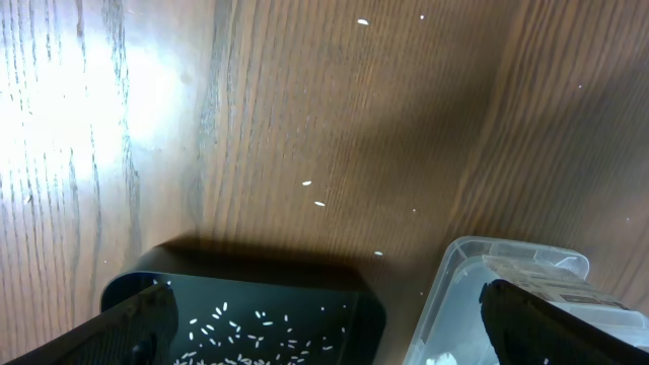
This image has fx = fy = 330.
(1) In the wrist cam, what up/down offset separates the end effector's pointing axis from the black tray at x=254, y=304 (cm)? Count up as positive.
Solution: -13.1
(2) how far ahead along the gripper direction is the black tray at x=254, y=304
(in cm)
Solution: 12.3
(3) how far left-right is the black tray at x=254, y=304 relative to the hand
(in cm) Use signs: + is left.
Solution: 5.8
